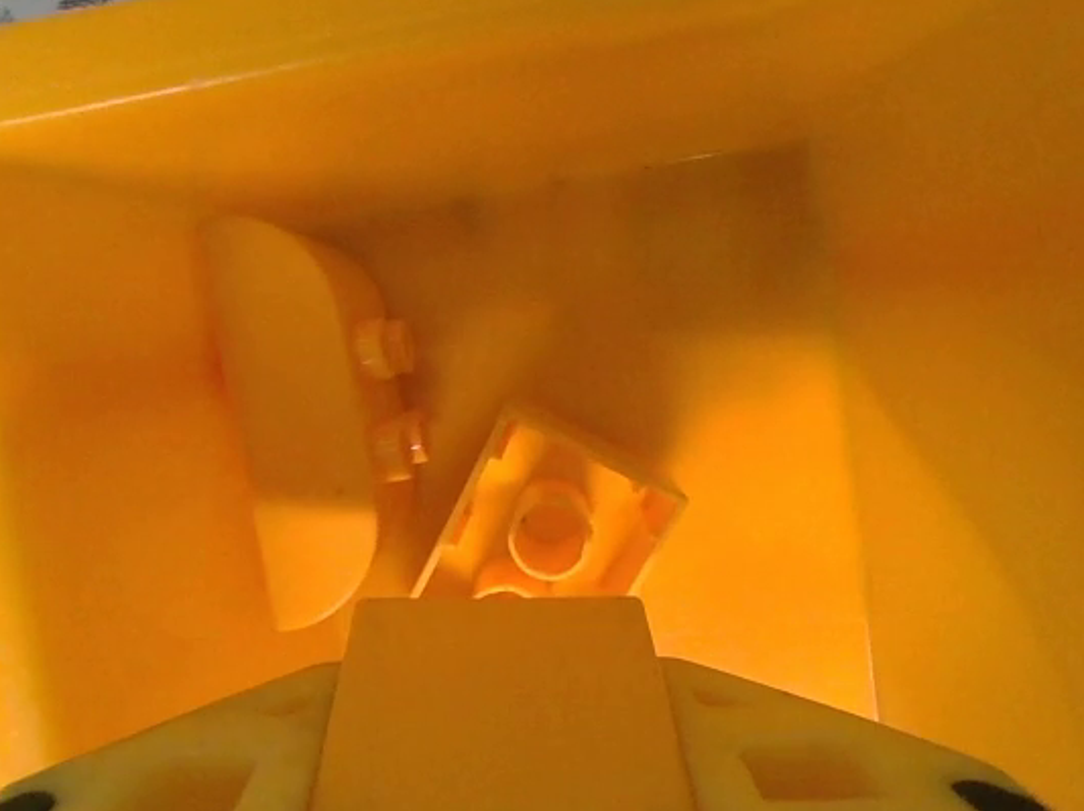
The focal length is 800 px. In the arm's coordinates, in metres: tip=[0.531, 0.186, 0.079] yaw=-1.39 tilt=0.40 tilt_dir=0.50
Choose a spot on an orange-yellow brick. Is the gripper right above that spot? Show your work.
Orange-yellow brick: at (503, 722)
Spot straight below the gripper: (498, 698)
Offset right in the picture ≈ 0.003 m
Offset up in the picture ≈ 0.007 m (measured parallel to the ground, though from here the point appears below the landing spot)
Picture right, in the arm's axes = (cos(yaw), sin(yaw)) = (cos(-1.39), sin(-1.39)) = (0.180, -0.984)
Picture up, in the arm's axes = (-sin(yaw), cos(yaw)) = (0.984, 0.180)
Move = offset right · picture right + offset up · picture up = 0.003 · (0.180, -0.984) + 0.007 · (0.984, 0.180) = (0.007, -0.002) m
Target = tip + move = (0.531, 0.186) + (0.007, -0.002) = (0.538, 0.184) m
Distance to move = √(0.007² + (-0.002)²) = 0.007 m
Lined up (within 0.02 m)? 0.007 < 0.02, so yes
